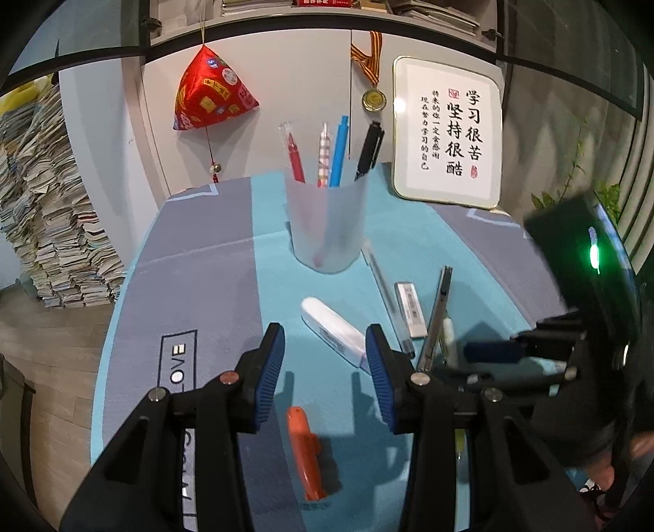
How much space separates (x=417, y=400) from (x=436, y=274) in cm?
20.1

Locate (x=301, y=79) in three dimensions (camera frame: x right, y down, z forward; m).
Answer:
(-0.065, -0.446, 0.473)

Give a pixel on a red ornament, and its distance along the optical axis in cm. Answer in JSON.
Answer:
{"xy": [211, 91], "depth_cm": 34.6}

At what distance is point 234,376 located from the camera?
7.6 centimetres

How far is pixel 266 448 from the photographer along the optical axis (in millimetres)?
133

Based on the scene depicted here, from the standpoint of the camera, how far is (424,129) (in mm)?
319

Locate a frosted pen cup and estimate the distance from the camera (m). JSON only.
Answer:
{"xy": [327, 220], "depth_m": 0.213}

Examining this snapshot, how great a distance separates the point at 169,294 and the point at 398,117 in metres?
0.382

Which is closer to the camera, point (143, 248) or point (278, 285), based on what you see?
point (278, 285)

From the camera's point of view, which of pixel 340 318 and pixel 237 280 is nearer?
pixel 340 318

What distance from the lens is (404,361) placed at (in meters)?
0.091

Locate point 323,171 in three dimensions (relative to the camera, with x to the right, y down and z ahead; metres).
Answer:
(-0.005, -0.093, 0.231)

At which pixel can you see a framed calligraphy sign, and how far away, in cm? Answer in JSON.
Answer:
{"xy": [448, 134], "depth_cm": 31.7}

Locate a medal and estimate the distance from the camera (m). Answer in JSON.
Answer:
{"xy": [374, 98], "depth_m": 0.524}

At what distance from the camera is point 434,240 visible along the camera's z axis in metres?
0.290

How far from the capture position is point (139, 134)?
1.384 ft

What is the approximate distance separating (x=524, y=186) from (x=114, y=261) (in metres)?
1.523

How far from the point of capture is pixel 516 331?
192 millimetres

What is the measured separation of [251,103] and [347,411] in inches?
23.68

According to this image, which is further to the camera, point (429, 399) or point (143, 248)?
point (143, 248)

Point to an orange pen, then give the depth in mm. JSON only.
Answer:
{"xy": [305, 454], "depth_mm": 123}

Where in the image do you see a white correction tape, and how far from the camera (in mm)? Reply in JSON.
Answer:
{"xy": [335, 332], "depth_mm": 178}

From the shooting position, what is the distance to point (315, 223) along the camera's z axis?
0.213 m
